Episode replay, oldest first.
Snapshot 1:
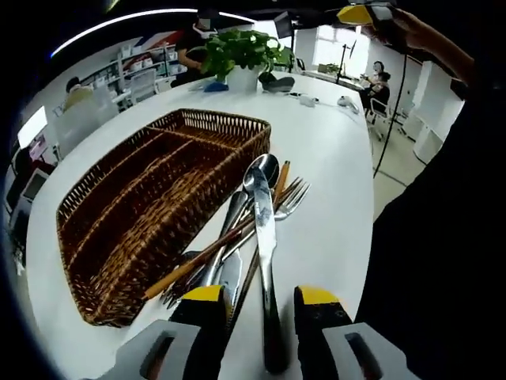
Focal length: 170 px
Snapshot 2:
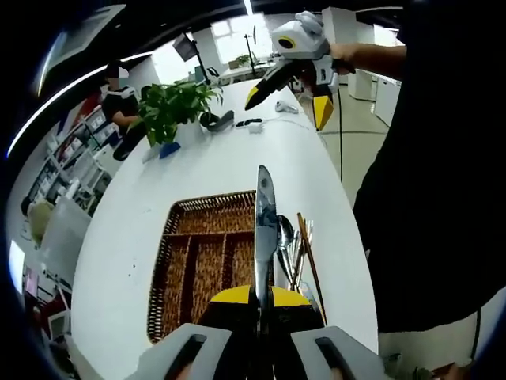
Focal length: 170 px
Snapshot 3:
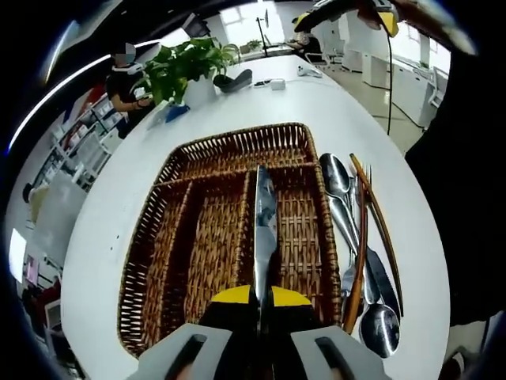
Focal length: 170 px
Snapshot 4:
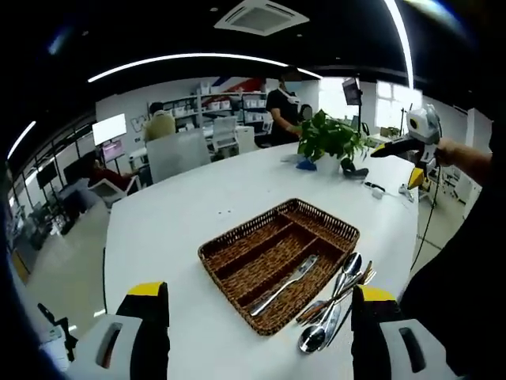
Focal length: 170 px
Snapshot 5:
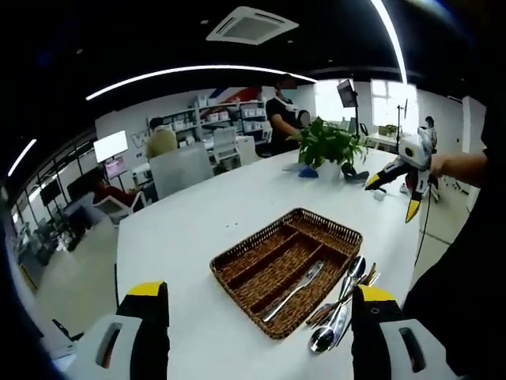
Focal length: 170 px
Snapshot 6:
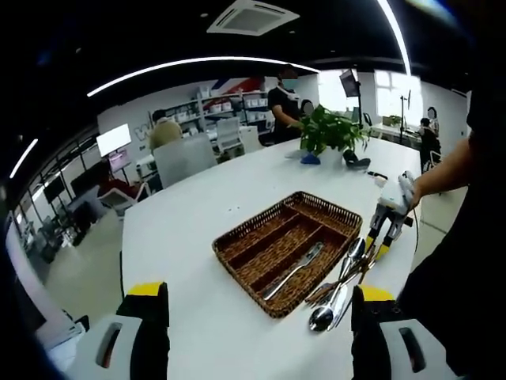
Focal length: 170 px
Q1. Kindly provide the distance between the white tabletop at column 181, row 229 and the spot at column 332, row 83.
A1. 6.155 m

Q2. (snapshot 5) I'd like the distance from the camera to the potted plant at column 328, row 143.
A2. 0.692 m

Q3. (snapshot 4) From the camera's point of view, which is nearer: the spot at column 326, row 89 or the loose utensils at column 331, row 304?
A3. the loose utensils at column 331, row 304

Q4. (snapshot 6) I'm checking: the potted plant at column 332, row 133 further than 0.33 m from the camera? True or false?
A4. true

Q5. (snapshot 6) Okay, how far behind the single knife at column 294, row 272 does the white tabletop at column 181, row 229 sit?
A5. 0.202 m

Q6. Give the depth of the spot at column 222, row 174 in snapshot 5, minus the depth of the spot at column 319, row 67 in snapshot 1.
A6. -1.602 m

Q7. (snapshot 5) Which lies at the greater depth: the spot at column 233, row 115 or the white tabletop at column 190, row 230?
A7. the spot at column 233, row 115

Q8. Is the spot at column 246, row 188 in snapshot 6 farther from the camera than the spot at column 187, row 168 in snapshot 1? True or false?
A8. true

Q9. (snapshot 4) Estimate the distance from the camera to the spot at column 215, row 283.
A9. 0.339 m

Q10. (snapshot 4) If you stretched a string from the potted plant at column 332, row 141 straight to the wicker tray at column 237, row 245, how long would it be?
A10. 0.602 m

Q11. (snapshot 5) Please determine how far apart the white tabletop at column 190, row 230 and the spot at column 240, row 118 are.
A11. 3.646 m

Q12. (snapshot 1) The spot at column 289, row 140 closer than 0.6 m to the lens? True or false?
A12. true

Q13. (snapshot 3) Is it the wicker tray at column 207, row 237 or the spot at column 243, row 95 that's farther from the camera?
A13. the spot at column 243, row 95

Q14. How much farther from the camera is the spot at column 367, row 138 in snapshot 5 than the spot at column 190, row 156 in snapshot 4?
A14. 1.519 m

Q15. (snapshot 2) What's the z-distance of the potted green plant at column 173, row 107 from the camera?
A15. 0.464 m

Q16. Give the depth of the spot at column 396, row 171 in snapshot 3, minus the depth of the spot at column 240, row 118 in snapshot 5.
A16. -3.322 m

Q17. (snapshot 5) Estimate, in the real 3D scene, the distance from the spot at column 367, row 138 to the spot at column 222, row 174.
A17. 2.924 m

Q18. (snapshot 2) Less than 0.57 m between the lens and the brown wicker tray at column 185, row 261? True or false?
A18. true

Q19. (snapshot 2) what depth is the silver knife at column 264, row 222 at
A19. 0.139 m

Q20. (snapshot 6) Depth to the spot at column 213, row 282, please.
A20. 0.370 m

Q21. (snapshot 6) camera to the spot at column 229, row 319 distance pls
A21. 0.286 m

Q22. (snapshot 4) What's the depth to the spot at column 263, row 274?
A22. 0.365 m

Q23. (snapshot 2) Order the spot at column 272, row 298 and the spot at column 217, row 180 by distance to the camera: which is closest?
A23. the spot at column 272, row 298

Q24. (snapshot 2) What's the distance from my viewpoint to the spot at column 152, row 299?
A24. 0.258 m

